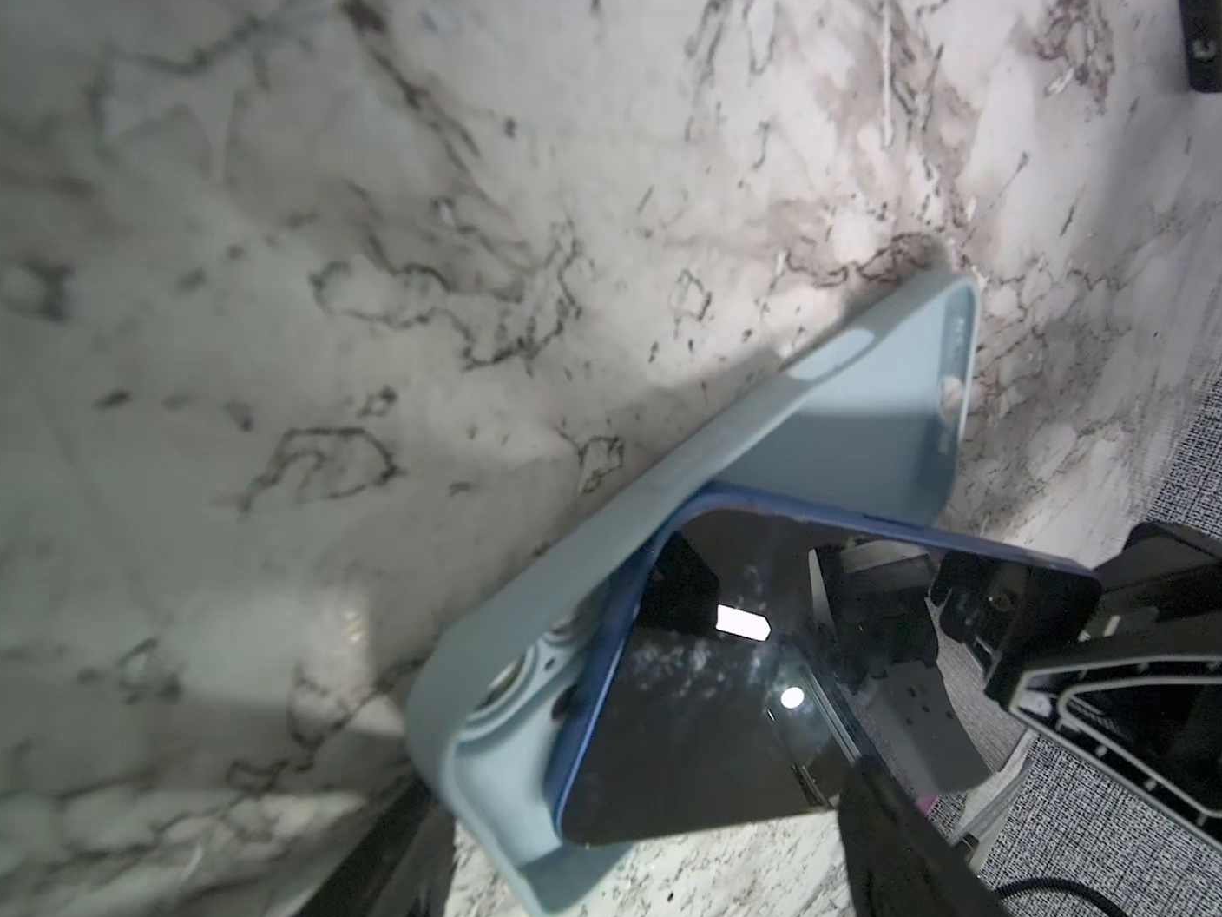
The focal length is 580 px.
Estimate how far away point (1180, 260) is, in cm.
29.5
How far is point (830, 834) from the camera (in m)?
0.084
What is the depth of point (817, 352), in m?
0.118
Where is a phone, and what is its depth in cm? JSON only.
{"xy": [760, 667], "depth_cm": 11.6}
